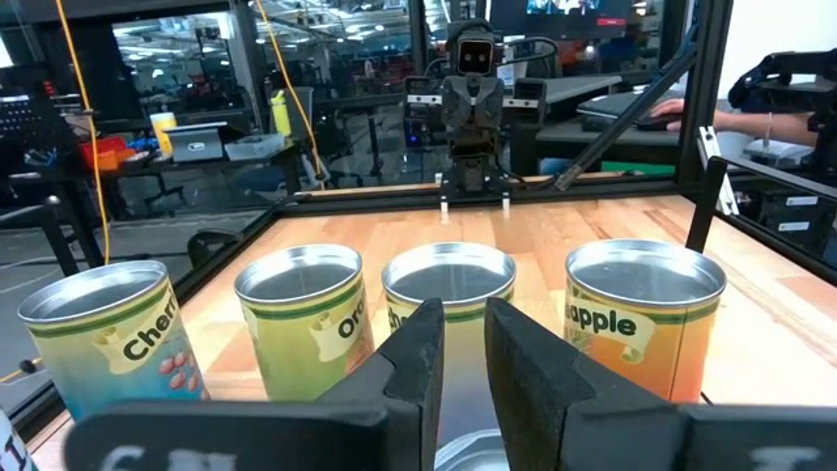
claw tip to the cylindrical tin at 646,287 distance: 14.2 cm
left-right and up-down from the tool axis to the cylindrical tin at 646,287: right: 10.1 cm, down: 3.8 cm
